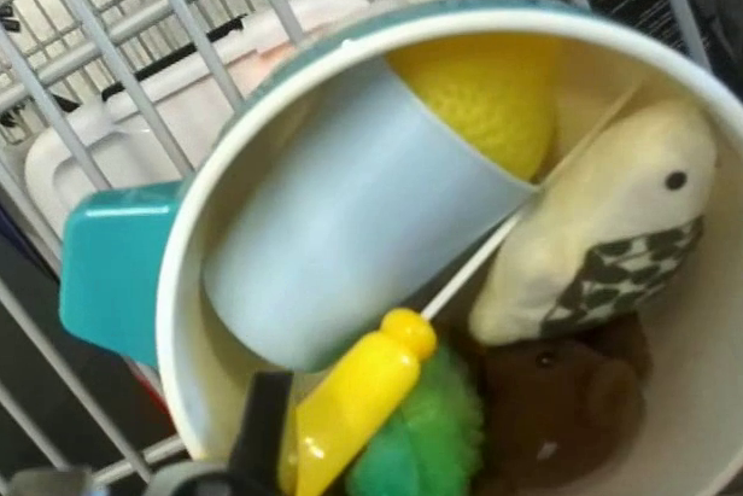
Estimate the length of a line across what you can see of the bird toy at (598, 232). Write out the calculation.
Real size ≈ 3.3 cm
Edge pixels: (540, 189), (667, 283)
Apparent size = √((667 - 540)² + (283 - 189)²) = 158 px
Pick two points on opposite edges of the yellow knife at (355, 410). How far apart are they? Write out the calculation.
Real size ≈ 1.5 cm
Edge pixels: (320, 380), (378, 430)
Apparent size = √((378 - 320)² + (430 - 380)²) = 77 px
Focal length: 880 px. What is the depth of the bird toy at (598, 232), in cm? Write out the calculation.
Depth = focal length · real size / apparent size = 880 · 3.3 / 158 = 18.4 cm
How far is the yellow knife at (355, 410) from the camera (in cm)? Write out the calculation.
Depth = focal length · real size / apparent size = 880 · 1.5 / 77 = 17.1 cm
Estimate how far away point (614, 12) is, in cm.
64.5
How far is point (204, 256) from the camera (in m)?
0.183
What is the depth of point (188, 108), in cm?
62.9
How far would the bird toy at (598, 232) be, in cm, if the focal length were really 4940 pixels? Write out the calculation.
Depth = focal length · real size / apparent size = 4940 · 3.3 / 158 = 103.2 cm
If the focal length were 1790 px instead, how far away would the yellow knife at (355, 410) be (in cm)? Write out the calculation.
Depth = focal length · real size / apparent size = 1790 · 1.5 / 77 = 34.9 cm
